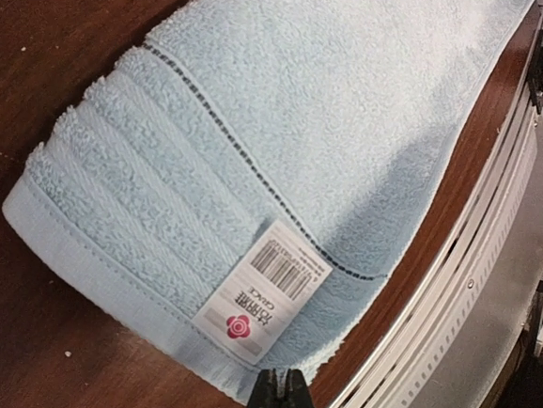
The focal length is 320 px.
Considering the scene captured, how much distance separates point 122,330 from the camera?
11.3 centimetres

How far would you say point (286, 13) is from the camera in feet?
0.396

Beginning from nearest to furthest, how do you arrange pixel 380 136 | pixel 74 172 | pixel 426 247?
1. pixel 74 172
2. pixel 380 136
3. pixel 426 247

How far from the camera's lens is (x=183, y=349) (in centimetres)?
11.1

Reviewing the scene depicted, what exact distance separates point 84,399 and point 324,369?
14.1cm

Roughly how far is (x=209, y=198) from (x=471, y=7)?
28.4cm

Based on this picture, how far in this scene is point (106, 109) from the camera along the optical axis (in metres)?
0.093

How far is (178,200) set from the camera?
0.370 feet

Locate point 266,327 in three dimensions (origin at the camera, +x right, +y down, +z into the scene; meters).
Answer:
(-0.002, 0.054, 0.133)

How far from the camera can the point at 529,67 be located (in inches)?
12.85

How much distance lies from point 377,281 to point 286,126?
0.093 meters

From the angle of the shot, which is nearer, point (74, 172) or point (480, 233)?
point (74, 172)

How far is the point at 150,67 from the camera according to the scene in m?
0.098

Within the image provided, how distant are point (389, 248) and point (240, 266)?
88mm

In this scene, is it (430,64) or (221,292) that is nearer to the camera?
(221,292)

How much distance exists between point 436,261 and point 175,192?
211mm

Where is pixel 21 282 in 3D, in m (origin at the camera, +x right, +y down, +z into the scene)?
(-0.093, 0.028, 0.090)

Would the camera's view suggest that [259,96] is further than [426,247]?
No

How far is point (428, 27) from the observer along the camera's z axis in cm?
18.0

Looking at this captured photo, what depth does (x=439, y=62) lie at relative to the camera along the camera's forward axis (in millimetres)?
191

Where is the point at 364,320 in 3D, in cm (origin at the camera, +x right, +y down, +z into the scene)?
(6.1, 7.6, 19.2)

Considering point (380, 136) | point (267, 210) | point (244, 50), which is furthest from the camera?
point (380, 136)

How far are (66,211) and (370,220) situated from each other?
146 mm
